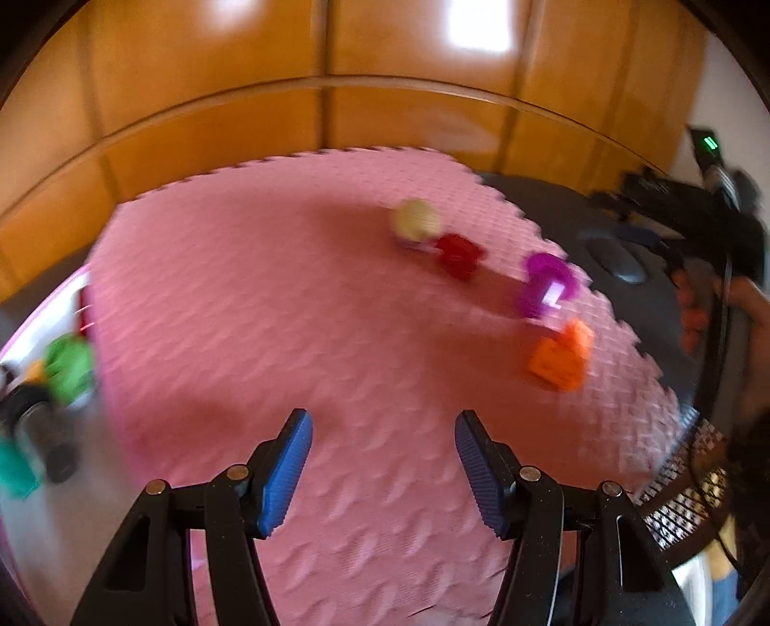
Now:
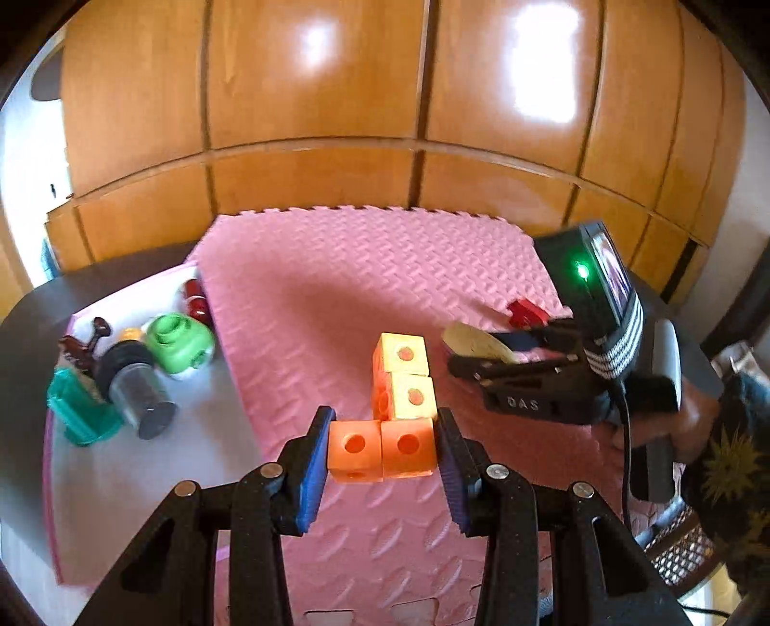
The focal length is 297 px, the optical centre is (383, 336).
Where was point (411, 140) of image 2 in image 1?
[316, 78]
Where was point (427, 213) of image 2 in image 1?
[342, 153]
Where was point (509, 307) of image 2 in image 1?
[435, 247]
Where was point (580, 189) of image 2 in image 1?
[520, 113]
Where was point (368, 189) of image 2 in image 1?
[272, 137]
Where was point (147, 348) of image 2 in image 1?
[43, 383]
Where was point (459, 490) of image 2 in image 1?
on the gripper
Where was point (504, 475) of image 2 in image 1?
on the gripper
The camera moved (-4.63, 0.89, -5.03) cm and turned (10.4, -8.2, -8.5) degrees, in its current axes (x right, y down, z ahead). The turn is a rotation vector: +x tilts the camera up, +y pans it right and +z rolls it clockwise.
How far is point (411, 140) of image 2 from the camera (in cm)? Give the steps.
Same point in image 1: (316, 78)
Lens distortion: too large to triangulate
Depth: about 43.9 cm
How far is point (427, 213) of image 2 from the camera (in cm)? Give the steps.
Same point in image 1: (342, 153)
Lens distortion: too large to triangulate
Depth: about 51.7 cm
